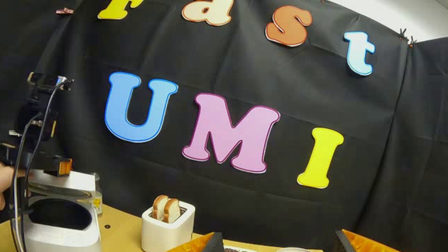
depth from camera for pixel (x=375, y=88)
approx. 90.1 centimeters
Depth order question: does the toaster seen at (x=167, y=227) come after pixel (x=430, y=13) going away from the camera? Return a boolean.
false
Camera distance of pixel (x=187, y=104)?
approx. 93.6 centimeters
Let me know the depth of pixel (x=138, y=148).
approx. 93.6 centimeters
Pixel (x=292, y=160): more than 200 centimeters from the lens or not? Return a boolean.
false
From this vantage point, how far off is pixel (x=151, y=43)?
approx. 92.3 centimeters
